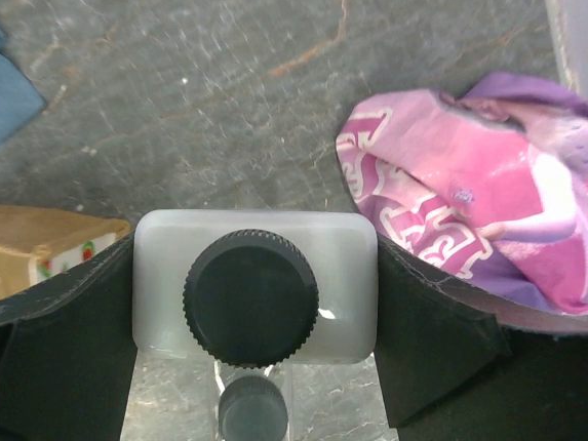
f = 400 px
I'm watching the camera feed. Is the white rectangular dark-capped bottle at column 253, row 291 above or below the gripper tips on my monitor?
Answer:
below
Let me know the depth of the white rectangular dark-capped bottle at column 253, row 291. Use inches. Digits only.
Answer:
4.1
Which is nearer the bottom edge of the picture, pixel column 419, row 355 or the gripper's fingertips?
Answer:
pixel column 419, row 355
